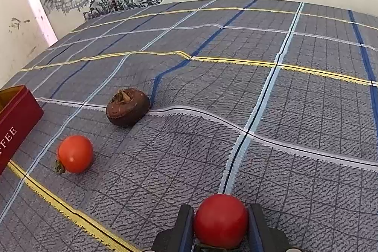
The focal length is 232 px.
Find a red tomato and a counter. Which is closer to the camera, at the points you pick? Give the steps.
Red tomato: at (219, 219), depth ~ 10.5 cm
Counter: at (332, 131), depth ~ 16.2 cm
Depths: 10.5 < 16.2
Closer to the camera: red tomato
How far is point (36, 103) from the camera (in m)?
0.238
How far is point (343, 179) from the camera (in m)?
0.134
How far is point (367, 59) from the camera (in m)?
0.228
